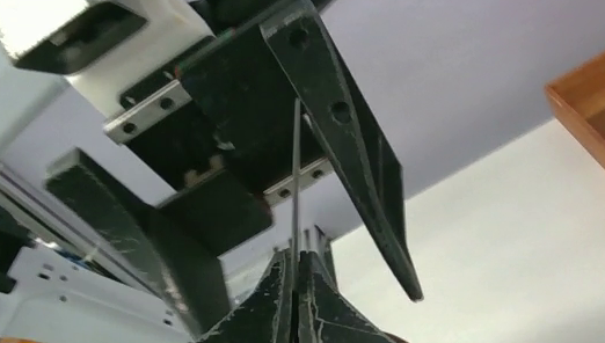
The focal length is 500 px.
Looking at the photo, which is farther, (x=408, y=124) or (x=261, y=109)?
(x=408, y=124)

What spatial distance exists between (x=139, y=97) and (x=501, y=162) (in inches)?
20.72

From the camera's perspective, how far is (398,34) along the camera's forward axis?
623 mm

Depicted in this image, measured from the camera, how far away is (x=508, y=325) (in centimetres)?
46.9

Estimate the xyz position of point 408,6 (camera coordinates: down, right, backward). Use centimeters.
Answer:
(-19.4, 12.6, -60.5)

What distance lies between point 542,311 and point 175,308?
14.99 inches

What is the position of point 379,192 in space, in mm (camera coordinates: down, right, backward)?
(9, 32, -210)

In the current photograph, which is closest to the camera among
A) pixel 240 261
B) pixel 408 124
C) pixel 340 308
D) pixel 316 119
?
pixel 340 308

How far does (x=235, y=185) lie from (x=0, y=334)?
240mm

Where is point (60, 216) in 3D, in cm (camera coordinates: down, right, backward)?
(6.5, -35.0, -72.1)

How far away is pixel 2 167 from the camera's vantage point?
2.227 ft

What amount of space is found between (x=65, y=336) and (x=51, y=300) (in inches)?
1.27

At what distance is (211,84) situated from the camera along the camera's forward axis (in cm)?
20.5

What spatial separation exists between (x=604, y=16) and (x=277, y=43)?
59.6 cm

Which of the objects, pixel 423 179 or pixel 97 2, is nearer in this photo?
pixel 97 2

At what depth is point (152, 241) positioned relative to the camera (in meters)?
0.214

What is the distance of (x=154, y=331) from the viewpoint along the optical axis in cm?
40.6

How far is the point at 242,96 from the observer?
21.1 centimetres

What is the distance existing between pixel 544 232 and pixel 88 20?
0.493 meters

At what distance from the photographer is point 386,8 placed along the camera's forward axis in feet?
1.989

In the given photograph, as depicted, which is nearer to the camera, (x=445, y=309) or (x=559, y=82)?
(x=445, y=309)

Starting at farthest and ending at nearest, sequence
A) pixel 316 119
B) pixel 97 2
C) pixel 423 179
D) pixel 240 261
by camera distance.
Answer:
pixel 240 261 > pixel 423 179 > pixel 316 119 > pixel 97 2

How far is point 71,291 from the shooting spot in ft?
1.234
